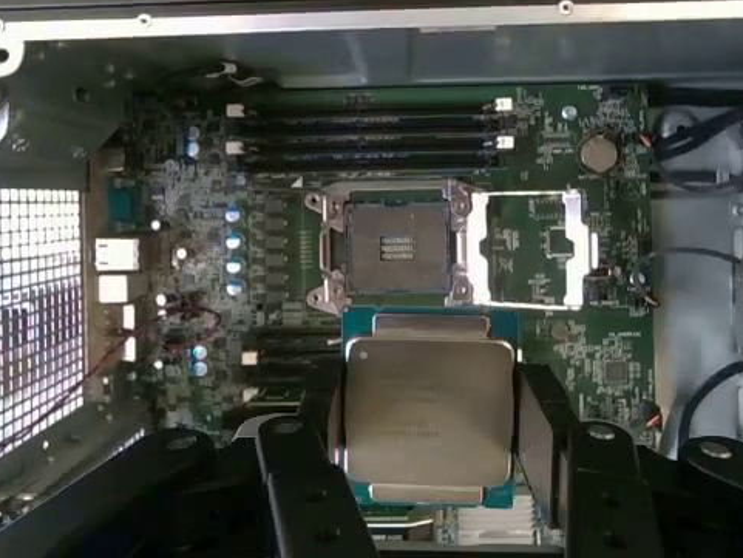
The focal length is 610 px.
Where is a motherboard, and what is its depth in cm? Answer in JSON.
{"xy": [312, 212], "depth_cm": 34.7}
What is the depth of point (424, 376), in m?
0.154
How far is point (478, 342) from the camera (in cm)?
15.4
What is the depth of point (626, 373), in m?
0.341
